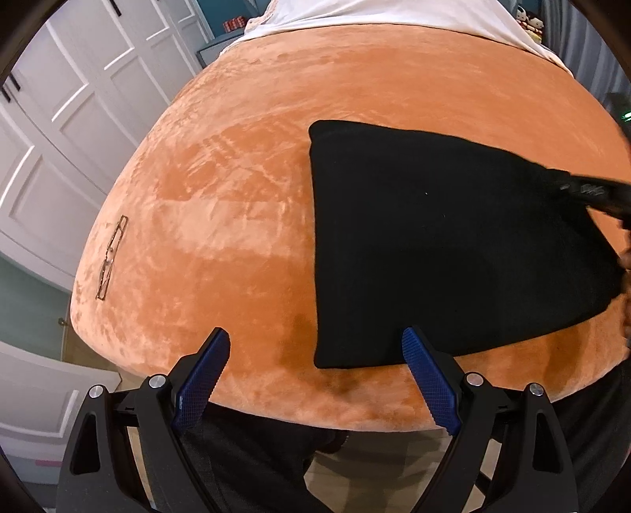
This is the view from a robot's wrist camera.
how far away is point (x=480, y=311) from the camera in this shot
I need it in cm. Number only.
Answer: 15.2
Does the black pants @ (x=434, y=245) sit beyond the 9.5 centimetres mark from the camera? Reply YES or NO. (Use "absent" if it's out of view.)
Answer: YES.
Point to an orange plush blanket. (Use "absent" if it's out of view.)
Answer: (x=236, y=196)
